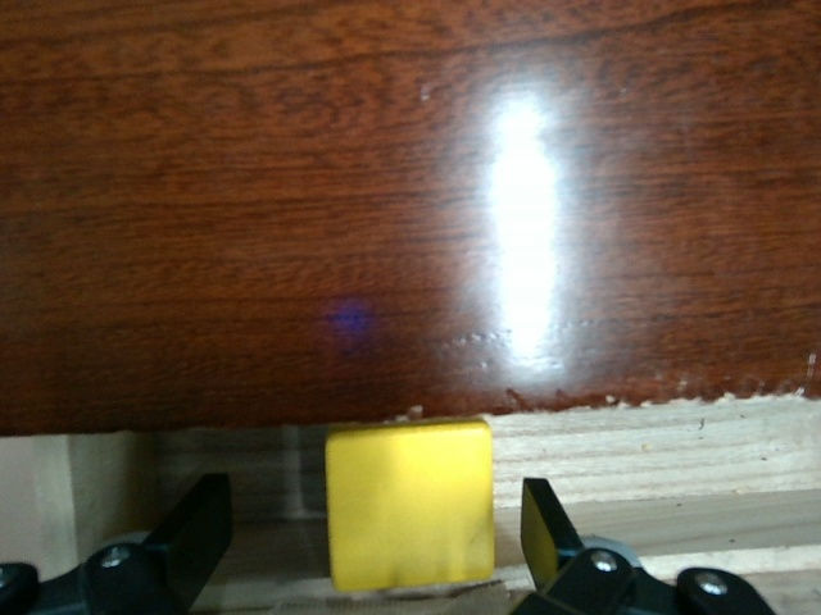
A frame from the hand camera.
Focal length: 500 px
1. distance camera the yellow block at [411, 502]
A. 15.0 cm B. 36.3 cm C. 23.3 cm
A.
